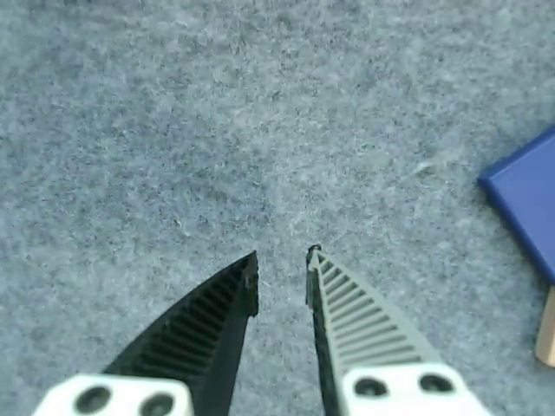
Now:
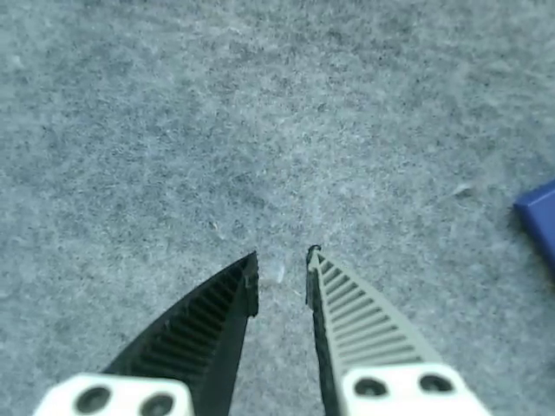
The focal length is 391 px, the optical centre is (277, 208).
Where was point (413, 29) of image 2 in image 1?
[362, 8]
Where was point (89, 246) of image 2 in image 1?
[57, 253]
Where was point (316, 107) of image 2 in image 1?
[271, 96]
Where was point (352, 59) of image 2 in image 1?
[303, 44]
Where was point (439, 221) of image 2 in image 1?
[402, 201]
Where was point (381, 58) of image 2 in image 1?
[332, 41]
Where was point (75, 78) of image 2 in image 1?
[27, 85]
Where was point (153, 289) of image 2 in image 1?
[124, 291]
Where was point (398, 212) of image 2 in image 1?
[361, 196]
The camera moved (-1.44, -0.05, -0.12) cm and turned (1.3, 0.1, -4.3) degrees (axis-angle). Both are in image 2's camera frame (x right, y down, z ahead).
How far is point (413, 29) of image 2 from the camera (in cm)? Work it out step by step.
In image 1: (362, 8)
Lens distortion: small
With the camera's turn undone = (362, 8) rotated by (-1.3, -0.1, 4.3) degrees = (375, 26)
Disparity in x = 375 - 413 = -38 px
Pixels from centre = 375 - 277 = 98 px
Depth = (focal length × move right - pixels from centre × move ahead) / disparity = (391 × (-1.44) - 98 × (-0.12)) / (-38) = (-563.04 - (-11.76)) / (-38) = -551.28 / (-38) = 14.5 cm
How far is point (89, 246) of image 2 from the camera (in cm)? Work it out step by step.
In image 1: (57, 253)
Lens distortion: small
With the camera's turn undone = (57, 253) rotated by (-1.3, -0.1, 4.3) degrees = (52, 245)
Disparity in x = 52 - 89 = -37 px
Pixels from centre = 52 - 277 = -225 px
Depth = (focal length × move right - pixels from centre × move ahead) / disparity = (391 × (-1.44) - (-225) × (-0.12)) / (-37) = (-563.04 - 27) / (-37) = -590.04 / (-37) = 15.9 cm
